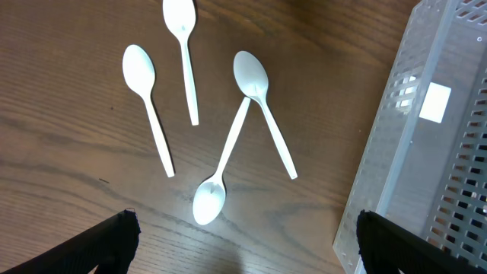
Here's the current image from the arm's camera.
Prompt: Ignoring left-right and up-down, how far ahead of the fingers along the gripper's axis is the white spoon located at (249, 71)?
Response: roughly 0.232 m

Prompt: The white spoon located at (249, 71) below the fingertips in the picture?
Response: no

